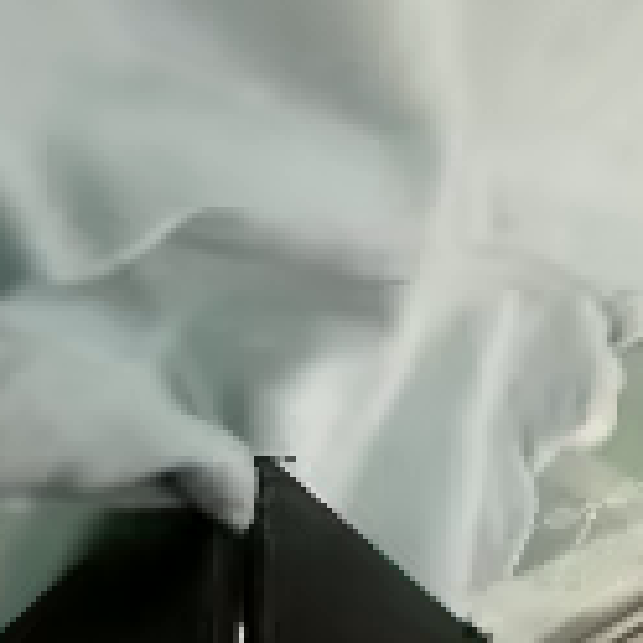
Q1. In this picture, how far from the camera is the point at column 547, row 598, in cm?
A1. 38.1 centimetres or so.

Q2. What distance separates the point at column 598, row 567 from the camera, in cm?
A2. Its depth is about 40.1 centimetres.

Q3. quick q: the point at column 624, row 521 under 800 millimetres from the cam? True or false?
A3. True

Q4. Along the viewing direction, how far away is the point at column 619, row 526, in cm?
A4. That's 38.9 centimetres.

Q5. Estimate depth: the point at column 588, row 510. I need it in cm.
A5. About 36.1 centimetres from the camera.

